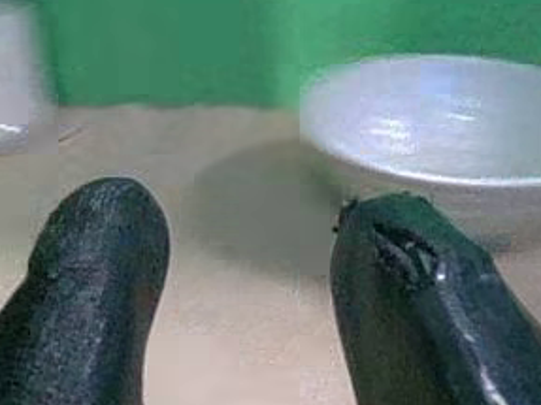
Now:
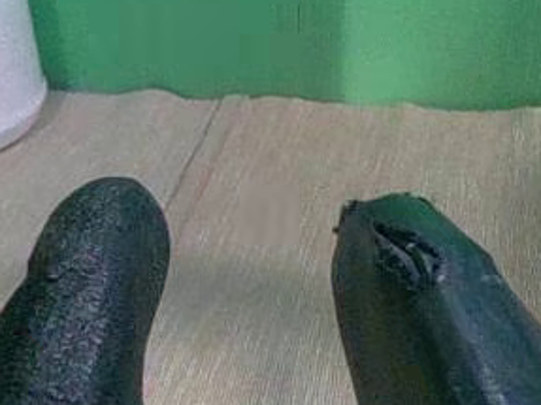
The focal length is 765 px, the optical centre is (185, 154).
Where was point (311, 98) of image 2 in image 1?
[257, 106]
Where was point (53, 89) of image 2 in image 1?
[54, 104]
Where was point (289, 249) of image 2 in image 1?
[226, 207]
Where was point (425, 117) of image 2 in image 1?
hidden
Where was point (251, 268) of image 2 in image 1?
[197, 219]
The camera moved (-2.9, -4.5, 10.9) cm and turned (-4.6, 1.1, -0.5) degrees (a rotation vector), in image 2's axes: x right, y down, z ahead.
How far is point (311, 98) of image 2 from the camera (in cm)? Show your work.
Same point in image 1: (257, 106)
Lens distortion: small
Corrected for the turn = (257, 106) rotated by (4.6, -1.1, 0.5) degrees = (243, 45)
Disparity in x = 243 - 311 = -68 px
Pixels from centre = 243 - 185 = 58 px
Depth = (focal length * move right - pixels from centre * move ahead) / disparity = (765 * (-2.9) - 58 * 10.9) / (-68) = (-2218.5 - 632.2) / (-68) = -2850.7 / (-68) = 41.9 cm
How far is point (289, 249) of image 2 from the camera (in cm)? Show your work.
Same point in image 1: (226, 207)
Lens distortion: small
Corrected for the turn = (226, 207) rotated by (4.6, -1.1, 0.5) degrees = (211, 146)
Disparity in y = 146 - 249 = -103 px
Pixels from centre = 146 - 154 = -8 px
Depth = (focal length * move down - pixels from centre * move ahead) / disparity = (765 * (-4.5) - (-8) * 10.9) / (-103) = (-3442.5 - (-87.2)) / (-103) = -3355.3 / (-103) = 32.6 cm
